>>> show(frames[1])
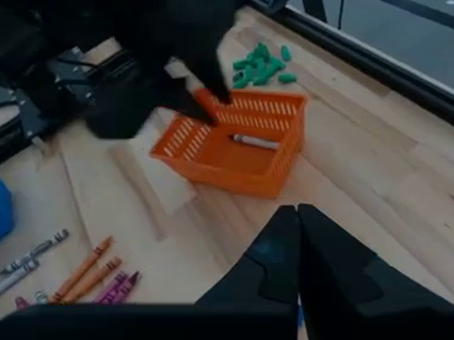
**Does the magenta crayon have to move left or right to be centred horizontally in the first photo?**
Right.

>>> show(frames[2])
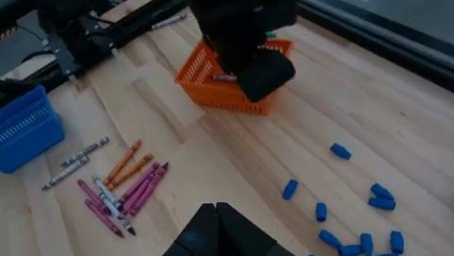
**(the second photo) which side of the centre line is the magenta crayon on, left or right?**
Left.

